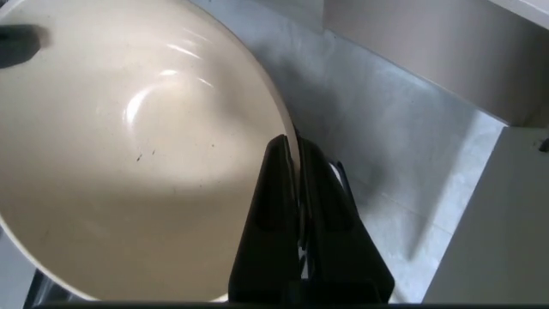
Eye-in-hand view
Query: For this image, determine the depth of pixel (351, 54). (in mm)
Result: 618
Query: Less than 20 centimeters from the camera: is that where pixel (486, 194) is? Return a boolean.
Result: False
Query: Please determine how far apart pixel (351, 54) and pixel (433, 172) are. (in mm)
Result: 325
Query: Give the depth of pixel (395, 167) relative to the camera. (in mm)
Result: 645
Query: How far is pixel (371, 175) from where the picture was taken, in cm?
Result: 65.7
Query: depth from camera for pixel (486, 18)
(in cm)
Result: 48.0
